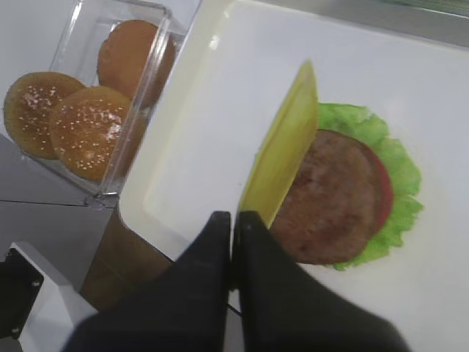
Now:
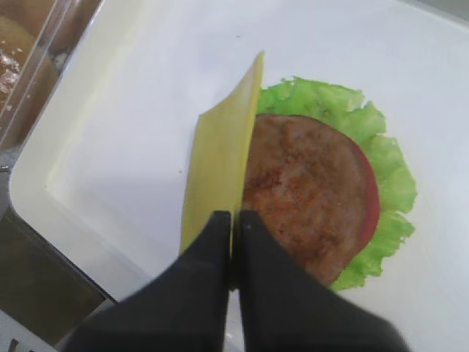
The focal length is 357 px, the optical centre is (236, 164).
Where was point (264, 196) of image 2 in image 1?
[301, 190]
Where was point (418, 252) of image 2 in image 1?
[433, 227]
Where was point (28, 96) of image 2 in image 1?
[128, 140]
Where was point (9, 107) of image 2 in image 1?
[117, 149]
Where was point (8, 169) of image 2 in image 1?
[116, 195]
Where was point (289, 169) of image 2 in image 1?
[317, 169]
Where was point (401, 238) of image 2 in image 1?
[413, 215]
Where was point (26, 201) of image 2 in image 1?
[130, 217]
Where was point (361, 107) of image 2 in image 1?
[368, 118]
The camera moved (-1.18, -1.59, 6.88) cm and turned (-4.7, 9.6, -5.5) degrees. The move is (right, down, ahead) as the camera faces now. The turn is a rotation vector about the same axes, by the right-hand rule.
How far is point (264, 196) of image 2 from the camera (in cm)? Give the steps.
Match in image 1: (301, 190)
Lens distortion: small
Corrected for the turn = (301, 190) rotated by (4.7, -9.6, 5.5) degrees = (239, 164)
Shift in y = 164 - 196 = -32 px
Pixels from centre = 164 - 164 = 0 px
Depth = (focal length · move down - pixels from centre · move ahead) / shift = (357 · (-1.59) - 0 · 6.88) / (-32) = (-567.63 - 0) / (-32) = -567.63 / (-32) = 17.7 cm
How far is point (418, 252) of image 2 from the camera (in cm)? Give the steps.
Match in image 1: (433, 227)
Lens distortion: small
Corrected for the turn = (433, 227) rotated by (4.7, -9.6, 5.5) degrees = (354, 208)
Shift in x = 354 - 418 = -64 px
Pixels from centre = 354 - 236 = 118 px
Depth = (focal length · move right - pixels from centre · move ahead) / shift = (357 · (-1.18) - 118 · 6.88) / (-64) = (-421.26 - 811.84) / (-64) = -1233.1 / (-64) = 19.3 cm
